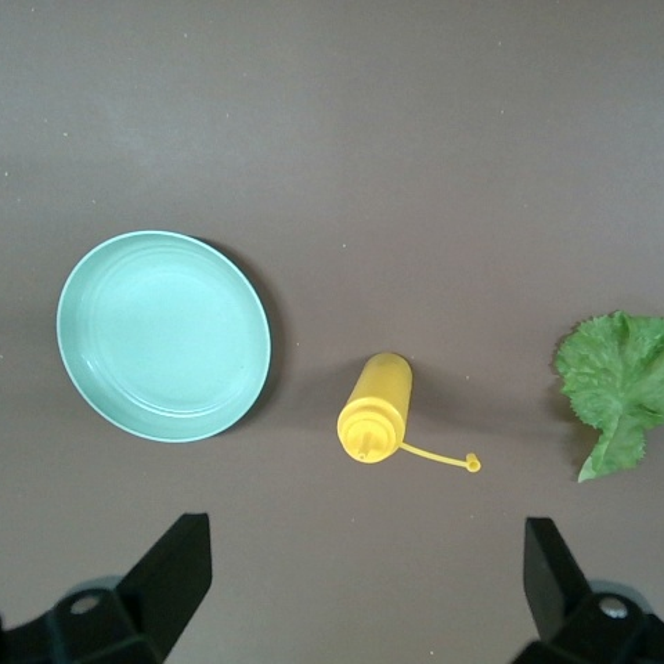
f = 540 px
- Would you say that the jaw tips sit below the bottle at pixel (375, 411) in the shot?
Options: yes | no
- yes
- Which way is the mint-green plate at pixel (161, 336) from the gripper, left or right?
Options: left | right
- left
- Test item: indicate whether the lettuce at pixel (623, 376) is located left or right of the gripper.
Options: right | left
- right
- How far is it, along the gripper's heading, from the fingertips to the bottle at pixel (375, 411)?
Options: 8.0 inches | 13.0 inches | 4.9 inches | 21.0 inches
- 8.0 inches
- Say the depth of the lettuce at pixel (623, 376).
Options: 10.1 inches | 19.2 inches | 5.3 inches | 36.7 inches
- 19.2 inches
